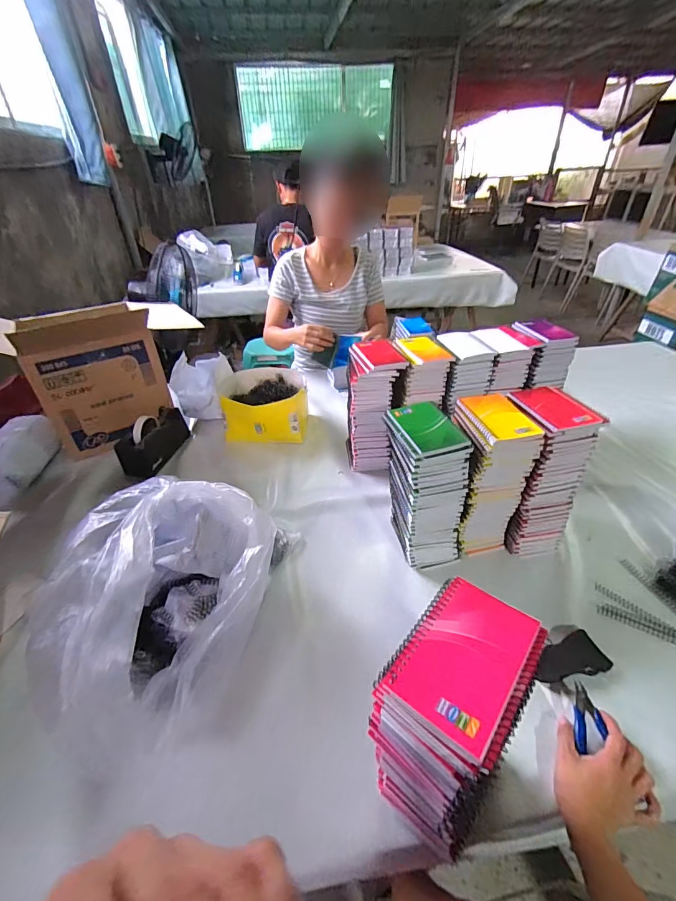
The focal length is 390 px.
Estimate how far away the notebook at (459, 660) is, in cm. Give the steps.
Edges: (504, 602), (432, 734)
Actual span ≈ 12.5 cm
Span in pixels = √((504 − 432)² + (734 − 602)²) = 150 px
Distance from the camera = focal length × actual span ÷ span in pixels = 390 × 12.5 ÷ 150 = 32.5 cm
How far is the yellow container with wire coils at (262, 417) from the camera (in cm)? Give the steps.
Edges: (220, 404), (307, 404)
Actual span ≈ 24.4 cm
Span in pixels = 307 − 220 = 87 px
Distance from the camera = focal length × actual span ÷ span in pixels = 390 × 24.4 ÷ 87 = 109.4 cm
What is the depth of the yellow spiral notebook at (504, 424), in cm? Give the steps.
Edges: (456, 402), (542, 439)
Actual span ≈ 15.2 cm
Span in pixels = √((542 − 456)² + (439 − 402)²) = 94 px
Distance from the camera = focal length × actual span ÷ span in pixels = 390 × 15.2 ÷ 94 = 63.1 cm
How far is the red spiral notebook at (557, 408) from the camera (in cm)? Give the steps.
Edges: (507, 395), (607, 422)
Actual span ≈ 17.2 cm
Span in pixels = √((607 − 507)² + (422 − 395)²) = 104 px
Distance from the camera = focal length × actual span ÷ span in pixels = 390 × 17.2 ÷ 104 = 64.5 cm
